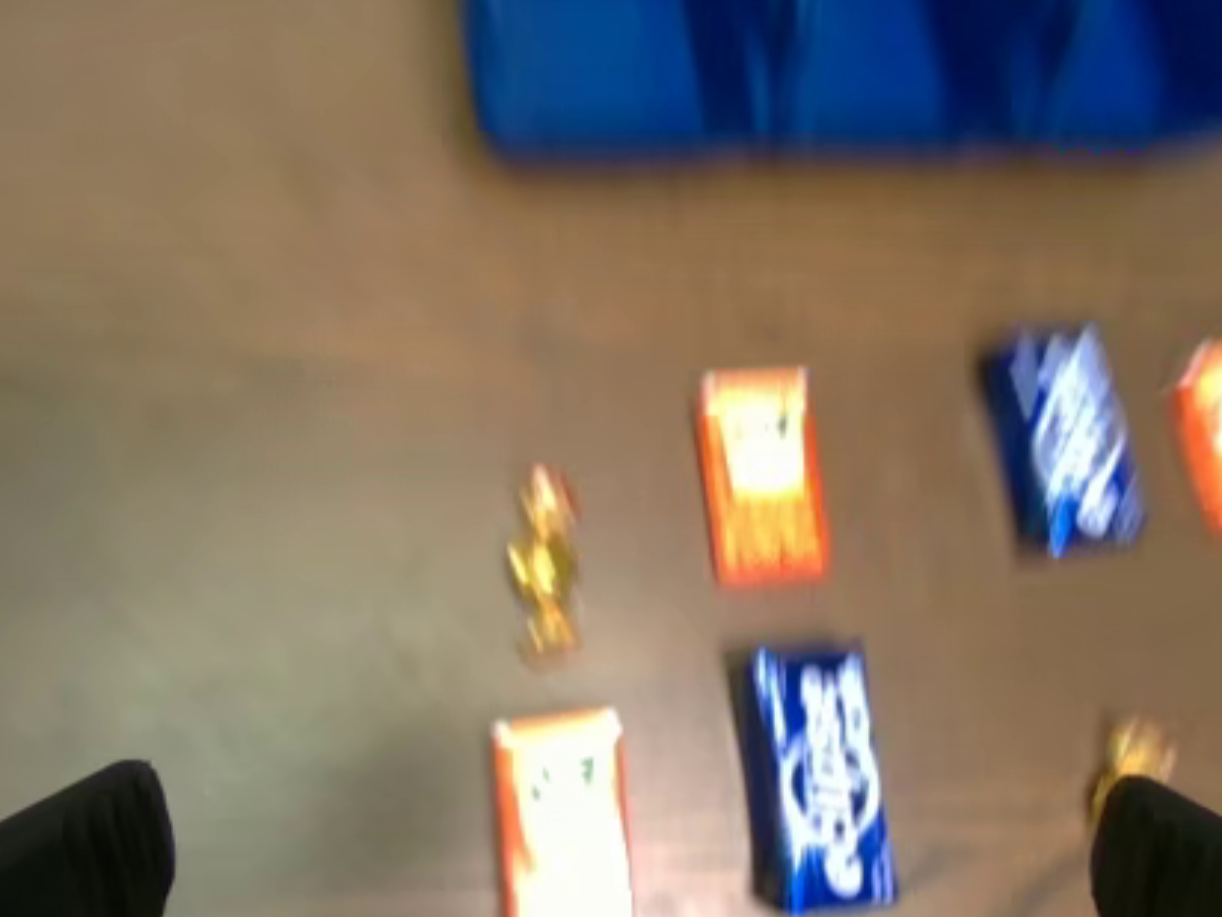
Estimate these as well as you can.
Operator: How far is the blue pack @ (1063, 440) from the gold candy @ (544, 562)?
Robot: 18.9 cm
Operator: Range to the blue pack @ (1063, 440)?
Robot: 34.1 cm
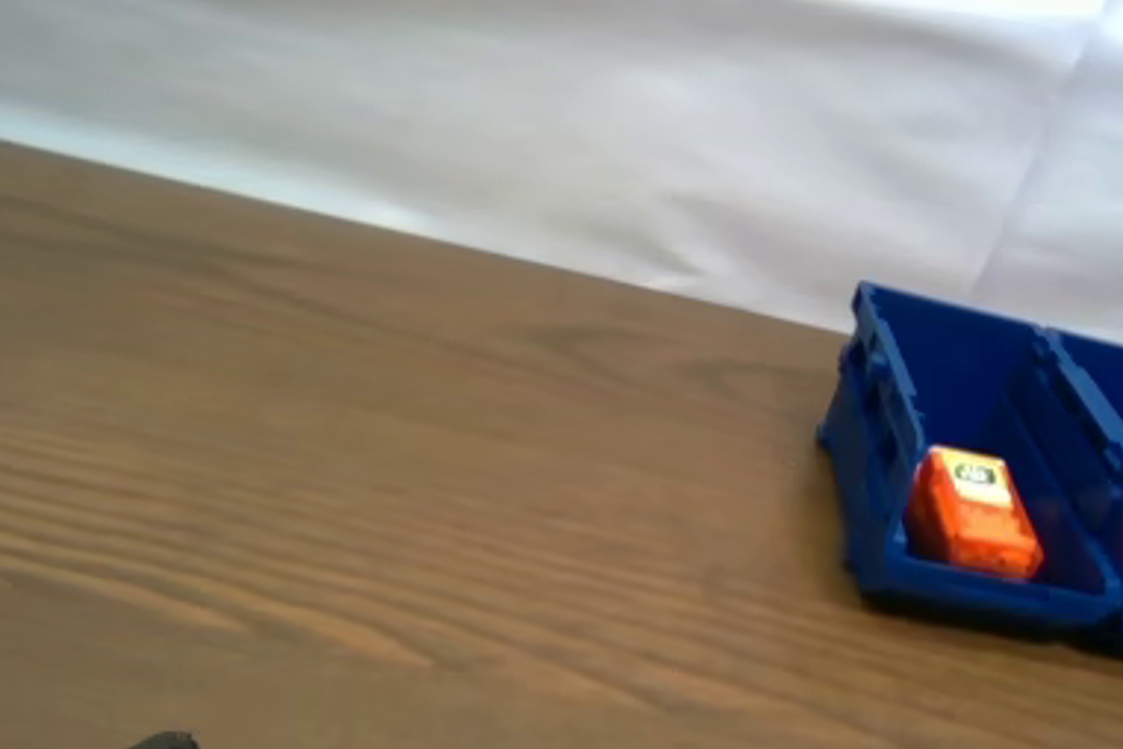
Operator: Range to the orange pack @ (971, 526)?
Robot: 38.4 cm
